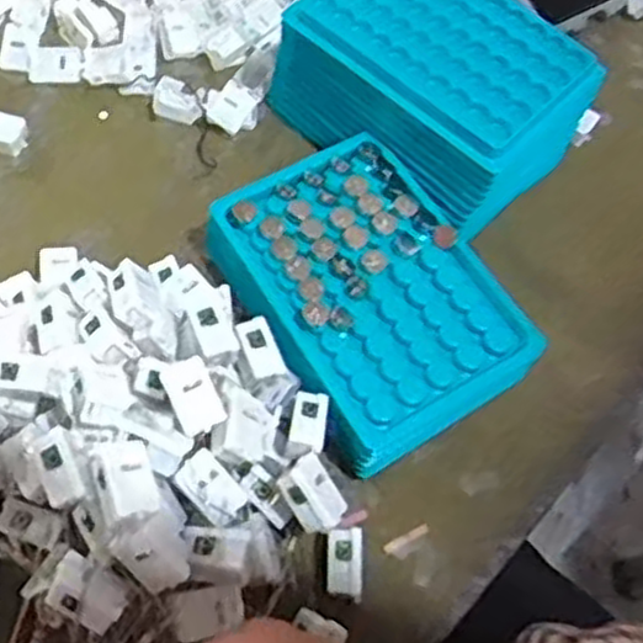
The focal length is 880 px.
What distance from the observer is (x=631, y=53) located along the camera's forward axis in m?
0.523

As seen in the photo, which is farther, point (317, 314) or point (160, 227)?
point (160, 227)

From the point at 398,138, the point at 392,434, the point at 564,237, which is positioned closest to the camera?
the point at 392,434

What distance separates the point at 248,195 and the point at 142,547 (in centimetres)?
16.9

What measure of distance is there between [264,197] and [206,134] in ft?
0.241

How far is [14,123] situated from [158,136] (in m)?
0.075

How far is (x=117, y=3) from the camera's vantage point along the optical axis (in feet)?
1.567

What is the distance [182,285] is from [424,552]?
151 mm

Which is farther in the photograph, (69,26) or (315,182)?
(69,26)

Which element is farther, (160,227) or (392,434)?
(160,227)

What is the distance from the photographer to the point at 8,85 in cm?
44.7

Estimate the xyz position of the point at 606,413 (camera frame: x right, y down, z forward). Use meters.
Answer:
(0.129, 0.040, 0.430)

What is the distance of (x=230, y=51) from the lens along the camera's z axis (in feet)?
1.560

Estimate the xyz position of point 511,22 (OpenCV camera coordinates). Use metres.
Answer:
(0.091, -0.144, 0.426)

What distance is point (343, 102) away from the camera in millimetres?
431

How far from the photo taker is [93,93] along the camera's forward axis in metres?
0.455

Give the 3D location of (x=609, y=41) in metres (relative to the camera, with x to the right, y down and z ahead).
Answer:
(0.168, -0.165, 0.527)

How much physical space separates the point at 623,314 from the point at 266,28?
237mm

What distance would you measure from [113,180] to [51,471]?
0.182 m

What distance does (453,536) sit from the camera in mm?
398

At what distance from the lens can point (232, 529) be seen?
1.080 ft

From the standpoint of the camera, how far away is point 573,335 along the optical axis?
0.444 m

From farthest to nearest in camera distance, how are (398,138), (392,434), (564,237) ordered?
1. (564,237)
2. (398,138)
3. (392,434)
